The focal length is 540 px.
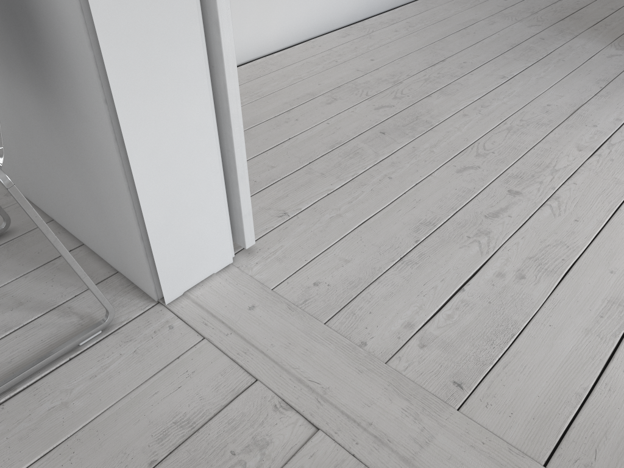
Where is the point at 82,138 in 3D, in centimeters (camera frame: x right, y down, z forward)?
(-49, -20, 115)

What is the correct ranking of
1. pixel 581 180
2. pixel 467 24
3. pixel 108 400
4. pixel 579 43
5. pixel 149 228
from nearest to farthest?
pixel 108 400, pixel 149 228, pixel 581 180, pixel 579 43, pixel 467 24

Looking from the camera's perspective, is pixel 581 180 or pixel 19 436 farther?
pixel 581 180

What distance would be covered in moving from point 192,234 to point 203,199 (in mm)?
88

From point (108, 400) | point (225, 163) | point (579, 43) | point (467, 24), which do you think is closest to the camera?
point (108, 400)

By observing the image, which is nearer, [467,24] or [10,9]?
[10,9]

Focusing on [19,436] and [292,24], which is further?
[292,24]

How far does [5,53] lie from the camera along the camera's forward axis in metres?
1.23

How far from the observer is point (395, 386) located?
1.09m

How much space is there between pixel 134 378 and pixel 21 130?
0.75 m

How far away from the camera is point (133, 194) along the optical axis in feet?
3.70

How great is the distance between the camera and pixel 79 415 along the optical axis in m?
1.05

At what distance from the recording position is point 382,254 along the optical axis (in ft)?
4.69

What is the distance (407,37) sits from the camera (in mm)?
2856

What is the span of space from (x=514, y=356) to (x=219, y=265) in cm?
73

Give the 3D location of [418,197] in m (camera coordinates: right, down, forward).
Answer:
(0.33, -0.11, 1.65)

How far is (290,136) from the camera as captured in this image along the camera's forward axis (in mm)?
1982

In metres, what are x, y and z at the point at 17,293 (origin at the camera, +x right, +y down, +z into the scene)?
(-0.73, 0.15, 1.34)

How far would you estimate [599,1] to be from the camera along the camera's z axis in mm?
3334

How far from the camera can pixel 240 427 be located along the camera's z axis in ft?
3.37

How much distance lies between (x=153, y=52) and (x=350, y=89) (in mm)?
1421

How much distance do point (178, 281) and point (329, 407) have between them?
0.48 meters

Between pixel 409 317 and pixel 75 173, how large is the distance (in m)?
0.85
